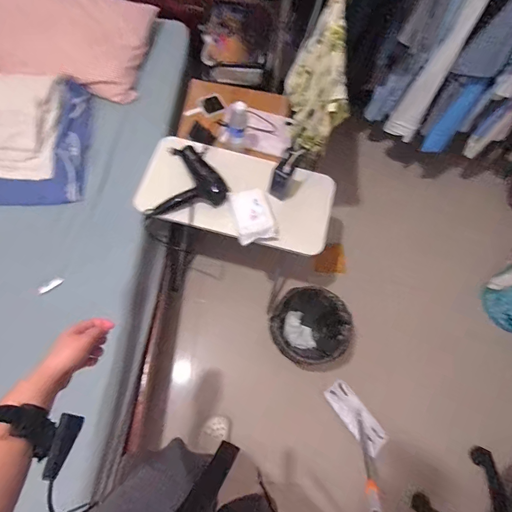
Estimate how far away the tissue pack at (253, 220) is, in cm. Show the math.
Edge pixels: (247, 190), (259, 240)
True size ~ 15.2 cm
Apparent size = sqrt((259 - 247)**2 + (240 - 190)**2) = 51 px
Focal length ~ 340 px
Depth = focal length * true size / apparent size = 340 * 15.2 / 51 = 101.3 cm
